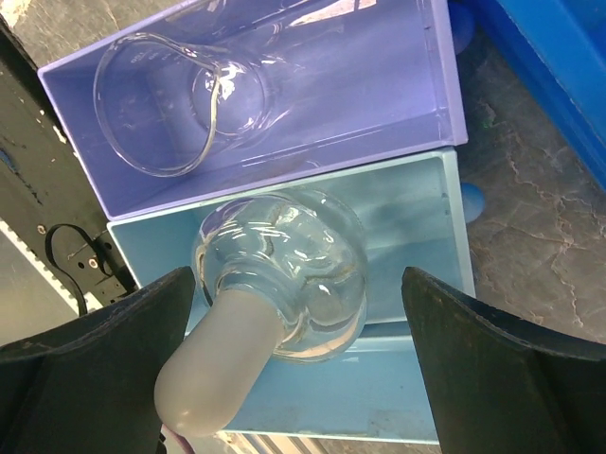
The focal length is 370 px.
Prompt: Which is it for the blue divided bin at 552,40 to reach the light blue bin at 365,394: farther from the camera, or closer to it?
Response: farther

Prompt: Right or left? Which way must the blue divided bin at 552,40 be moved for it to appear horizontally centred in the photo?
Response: left

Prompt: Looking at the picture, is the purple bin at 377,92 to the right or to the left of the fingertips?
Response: right

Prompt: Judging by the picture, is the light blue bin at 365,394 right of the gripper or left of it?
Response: right

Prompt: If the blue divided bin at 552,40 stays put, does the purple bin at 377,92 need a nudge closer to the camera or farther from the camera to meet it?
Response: closer

